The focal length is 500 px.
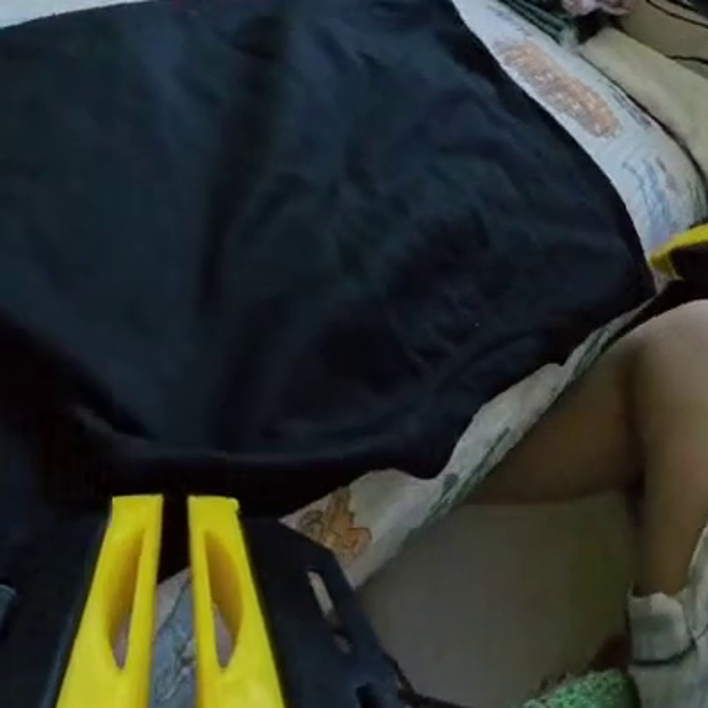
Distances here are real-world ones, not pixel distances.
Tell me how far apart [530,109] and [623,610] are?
130.3cm

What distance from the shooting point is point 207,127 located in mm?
386

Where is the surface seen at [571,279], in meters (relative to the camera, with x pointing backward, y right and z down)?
(-0.505, 0.220, -0.081)

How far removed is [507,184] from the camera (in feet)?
1.666

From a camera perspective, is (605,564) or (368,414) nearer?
(368,414)

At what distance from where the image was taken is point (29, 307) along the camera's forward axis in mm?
226

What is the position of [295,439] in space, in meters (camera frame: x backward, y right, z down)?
(-0.300, -0.035, 0.051)

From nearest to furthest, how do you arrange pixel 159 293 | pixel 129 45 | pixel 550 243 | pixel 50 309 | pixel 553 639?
pixel 50 309 < pixel 159 293 < pixel 129 45 < pixel 550 243 < pixel 553 639

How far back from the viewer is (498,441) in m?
0.466

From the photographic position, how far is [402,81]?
0.518m

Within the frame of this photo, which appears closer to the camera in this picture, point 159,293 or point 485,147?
point 159,293

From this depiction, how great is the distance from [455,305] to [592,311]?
0.669 feet

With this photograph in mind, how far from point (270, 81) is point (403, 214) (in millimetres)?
174

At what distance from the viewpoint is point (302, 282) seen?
13.68 inches

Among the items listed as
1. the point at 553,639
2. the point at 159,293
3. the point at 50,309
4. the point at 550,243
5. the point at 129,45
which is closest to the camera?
the point at 50,309

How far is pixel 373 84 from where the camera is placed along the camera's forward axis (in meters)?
0.494

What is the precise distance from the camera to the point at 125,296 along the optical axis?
0.288 m

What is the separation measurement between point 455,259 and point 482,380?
0.330ft

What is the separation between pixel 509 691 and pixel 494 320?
3.285 ft

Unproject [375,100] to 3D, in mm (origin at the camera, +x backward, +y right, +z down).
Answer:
(-482, 35, -247)

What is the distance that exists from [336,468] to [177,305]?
5.52 inches

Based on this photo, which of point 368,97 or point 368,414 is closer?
point 368,414

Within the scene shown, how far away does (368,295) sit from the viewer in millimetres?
367
